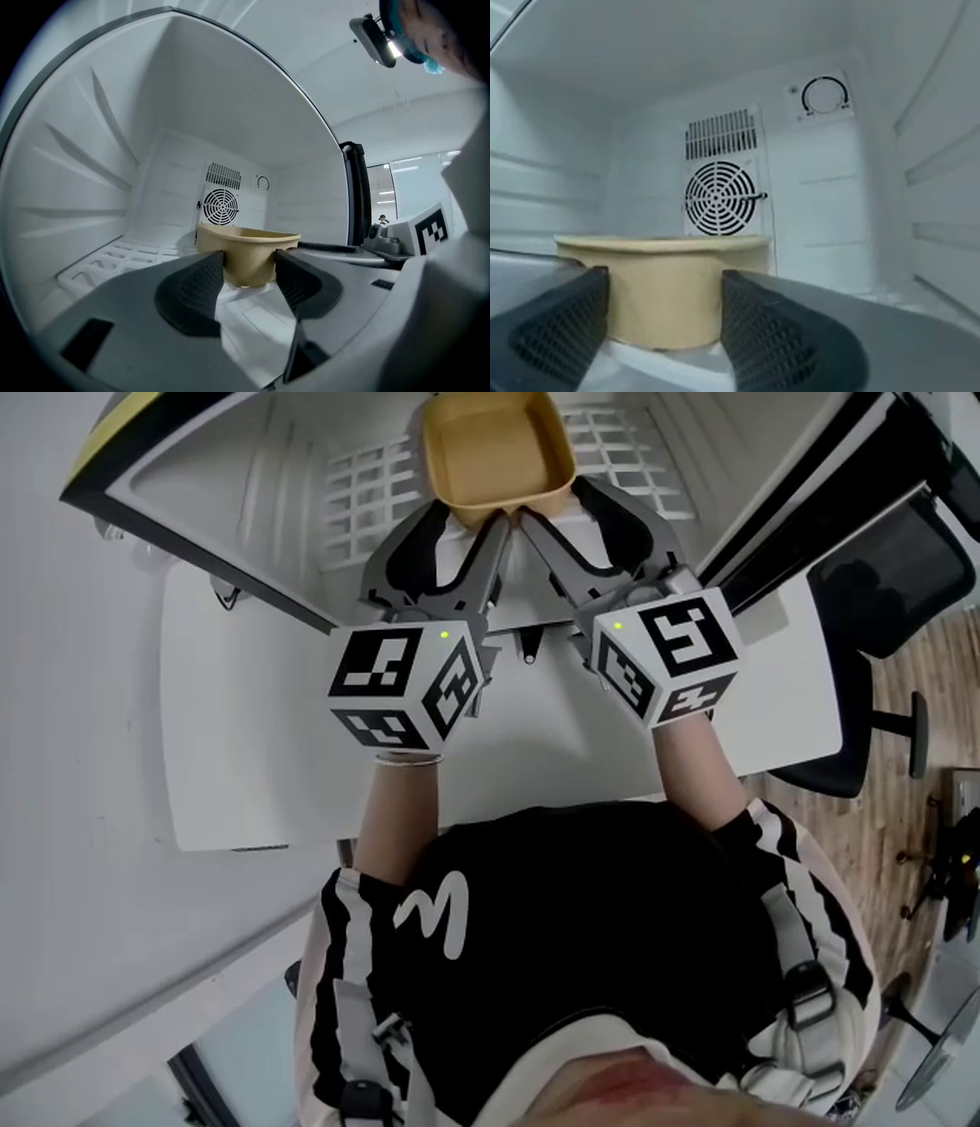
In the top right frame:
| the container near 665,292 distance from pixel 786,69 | 24.9 centimeters |
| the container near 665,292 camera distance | 10.9 centimeters |
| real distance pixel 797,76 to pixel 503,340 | 29.6 centimeters |
